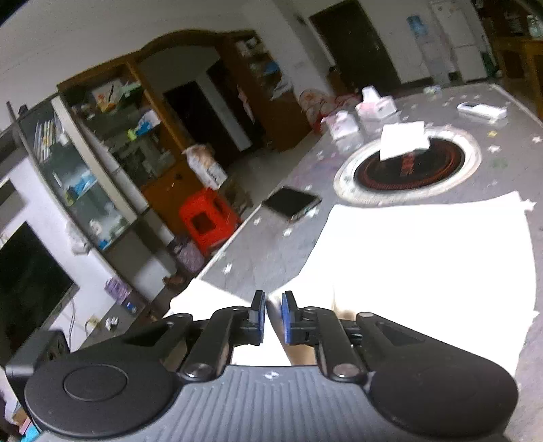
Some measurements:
(1) For this photo, is the spot at [414, 87] or the spot at [236, 146] closer to the camera?
Solution: Looks like the spot at [414, 87].
(2) Depth reading at the spot at [358, 58]? I need it in meters. No need to be exact.
Solution: 3.6 m, roughly.
(3) Let me know the depth of the spot at [87, 106]. I need it in meters. No need to be exact.
Solution: Somewhere near 1.6 m.
(4) From where this photo was taken, how far away is the spot at [248, 103]? I need it in meters. No need to be exact.
Solution: Around 3.6 m.
